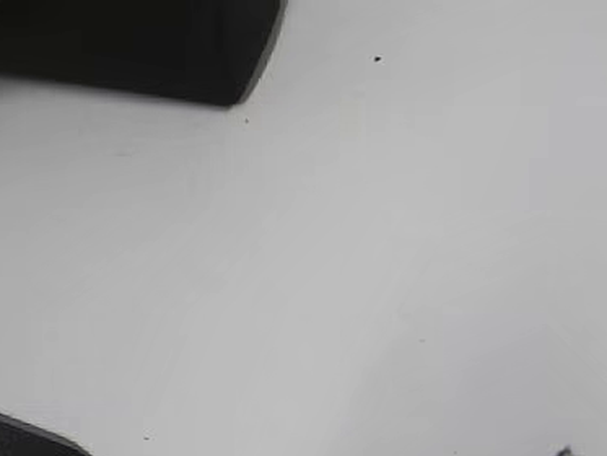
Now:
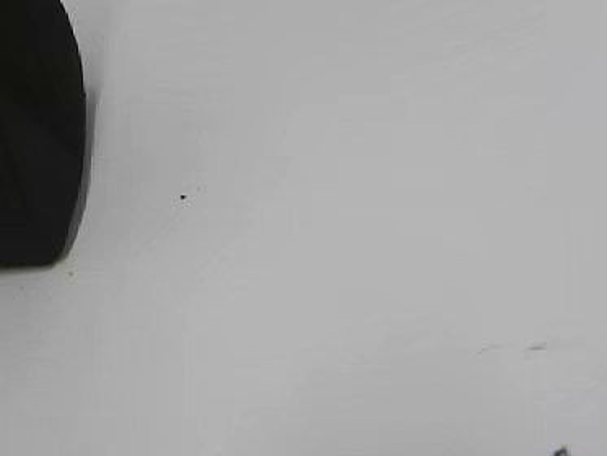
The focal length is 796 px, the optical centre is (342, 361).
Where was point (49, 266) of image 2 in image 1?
[227, 108]
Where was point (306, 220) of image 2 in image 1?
[505, 114]
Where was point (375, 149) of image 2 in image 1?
[602, 45]
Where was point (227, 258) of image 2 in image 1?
[409, 139]
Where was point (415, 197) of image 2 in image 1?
out of view
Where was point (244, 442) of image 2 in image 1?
[385, 344]
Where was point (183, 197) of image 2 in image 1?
[377, 59]
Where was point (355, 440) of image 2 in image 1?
[500, 371]
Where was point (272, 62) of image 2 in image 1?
out of view
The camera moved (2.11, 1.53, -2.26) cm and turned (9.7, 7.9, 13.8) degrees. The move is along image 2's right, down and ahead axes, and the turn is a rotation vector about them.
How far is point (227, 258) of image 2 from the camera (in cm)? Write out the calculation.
In image 1: (409, 139)
Lens distortion: small
With the camera's turn undone = (409, 139) rotated by (-9.7, -7.9, -13.8) degrees = (262, 281)
Shift in x = 262 - 227 = 35 px
Pixels from centre = 262 - 342 = -80 px
Depth = (focal length · move right - pixels from centre · move ahead) / shift = (796 · 2.11 - (-80) · (-2.26)) / 35 = (1679.56 - 180.8) / 35 = 1498.76 / 35 = 42.8 cm
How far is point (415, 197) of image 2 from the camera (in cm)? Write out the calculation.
In image 1: out of view, so can't triangulate
Depth ≈ 44.8 cm
